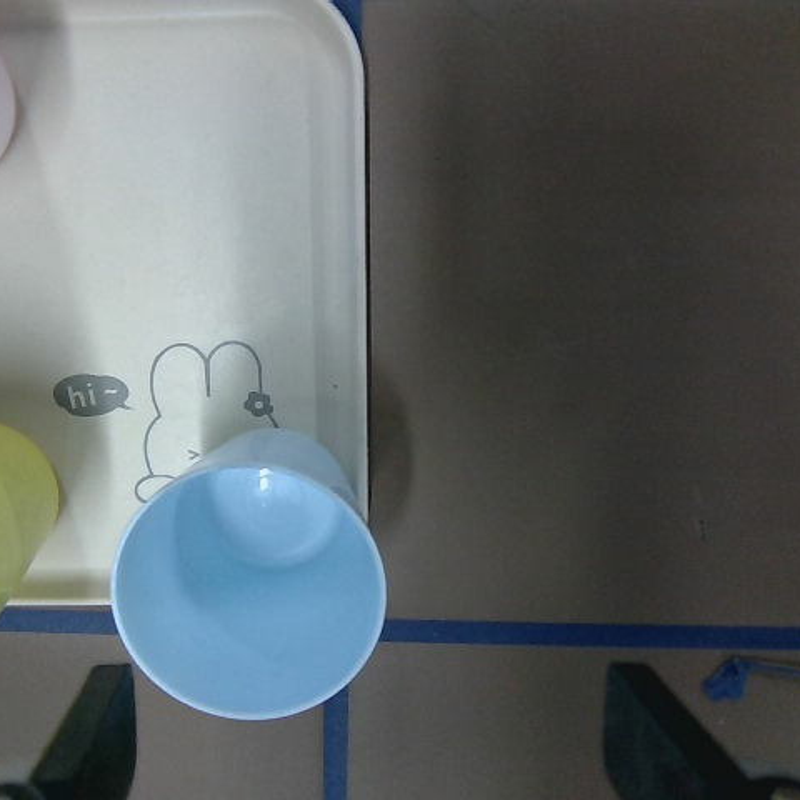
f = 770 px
[INFO] L/R of the pale-blue cup w.r.t. gripper: left
[INFO] end effector approach distance the pale-blue cup: 12.0 centimetres
